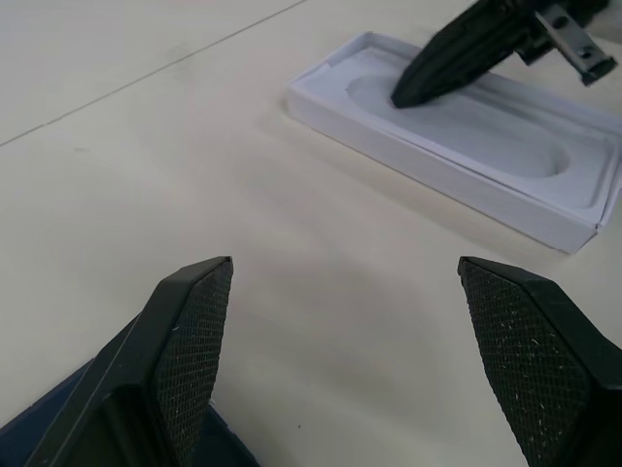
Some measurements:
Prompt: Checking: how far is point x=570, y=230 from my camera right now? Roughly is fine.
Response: 17 cm

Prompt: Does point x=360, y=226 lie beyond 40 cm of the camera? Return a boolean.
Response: false

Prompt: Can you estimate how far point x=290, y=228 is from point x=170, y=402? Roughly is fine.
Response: 12 cm

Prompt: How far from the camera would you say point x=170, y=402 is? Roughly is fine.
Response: 6 cm

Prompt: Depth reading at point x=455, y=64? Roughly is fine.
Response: 21 cm

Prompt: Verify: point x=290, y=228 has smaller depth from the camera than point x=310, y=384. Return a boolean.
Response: false

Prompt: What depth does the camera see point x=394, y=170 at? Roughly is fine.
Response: 21 cm

